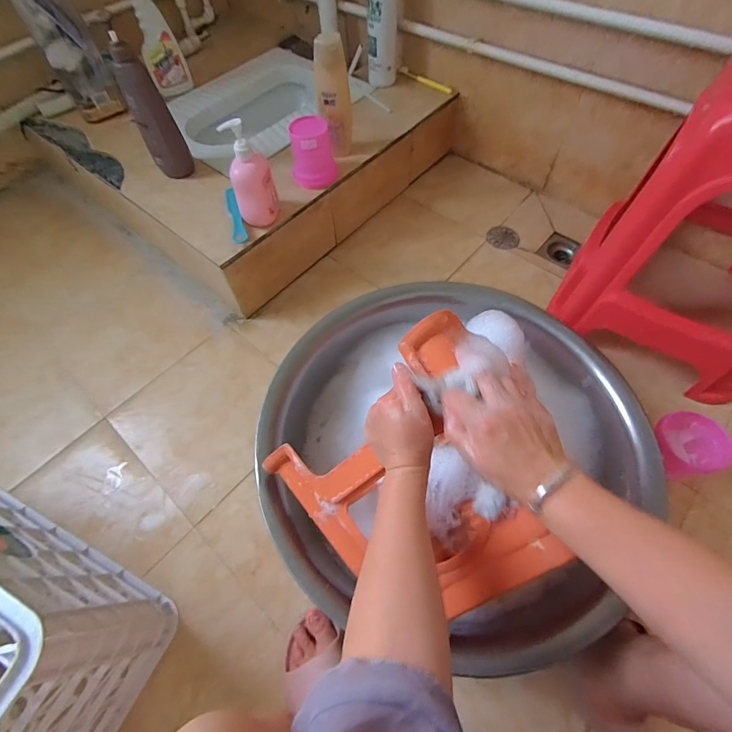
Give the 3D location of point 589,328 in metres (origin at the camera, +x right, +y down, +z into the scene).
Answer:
(0.441, -0.073, 0.739)

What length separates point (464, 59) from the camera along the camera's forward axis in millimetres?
933

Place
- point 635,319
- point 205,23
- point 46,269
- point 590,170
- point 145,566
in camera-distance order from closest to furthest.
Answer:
1. point 145,566
2. point 635,319
3. point 590,170
4. point 46,269
5. point 205,23

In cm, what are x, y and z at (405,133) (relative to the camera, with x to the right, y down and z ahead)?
(9.7, -57.8, 93.2)

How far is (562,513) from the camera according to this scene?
0.286m

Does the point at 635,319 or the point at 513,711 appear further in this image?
the point at 635,319

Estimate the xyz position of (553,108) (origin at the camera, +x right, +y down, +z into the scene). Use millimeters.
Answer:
(441, -607, 883)

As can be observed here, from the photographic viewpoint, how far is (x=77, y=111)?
0.998 metres

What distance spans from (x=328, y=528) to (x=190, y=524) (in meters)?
0.326

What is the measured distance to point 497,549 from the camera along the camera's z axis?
0.356m

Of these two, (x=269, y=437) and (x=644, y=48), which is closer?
(x=269, y=437)

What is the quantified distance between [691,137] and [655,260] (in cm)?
51.1

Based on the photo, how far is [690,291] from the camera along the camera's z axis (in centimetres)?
90.8

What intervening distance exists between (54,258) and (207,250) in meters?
0.671

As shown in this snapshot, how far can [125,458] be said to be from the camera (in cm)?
69.5

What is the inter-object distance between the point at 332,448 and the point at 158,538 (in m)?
0.319

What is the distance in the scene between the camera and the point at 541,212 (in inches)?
39.41

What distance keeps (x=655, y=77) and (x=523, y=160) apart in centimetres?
32.5

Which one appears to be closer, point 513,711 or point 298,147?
point 513,711

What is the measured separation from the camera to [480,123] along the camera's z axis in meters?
1.023

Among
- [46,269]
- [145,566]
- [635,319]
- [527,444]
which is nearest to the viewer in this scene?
[527,444]

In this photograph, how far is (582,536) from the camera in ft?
0.908

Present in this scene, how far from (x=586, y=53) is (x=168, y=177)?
929 millimetres
